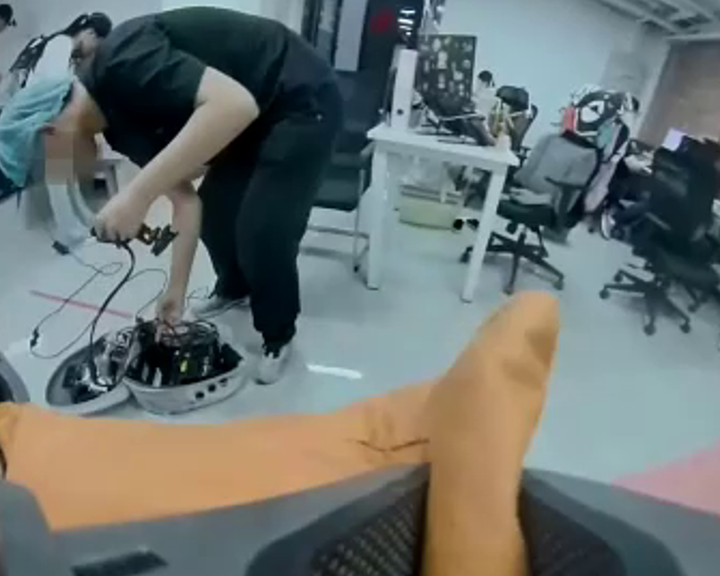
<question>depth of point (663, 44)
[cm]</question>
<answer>The depth is 248.5 cm.</answer>
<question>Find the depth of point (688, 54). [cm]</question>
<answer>210.8 cm from the camera.</answer>
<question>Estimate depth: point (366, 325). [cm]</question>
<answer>Estimated at 147.2 cm.</answer>
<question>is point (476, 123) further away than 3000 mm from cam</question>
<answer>no</answer>
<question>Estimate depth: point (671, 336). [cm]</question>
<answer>134.0 cm.</answer>
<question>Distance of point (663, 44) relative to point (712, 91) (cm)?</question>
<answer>~140.2 cm</answer>
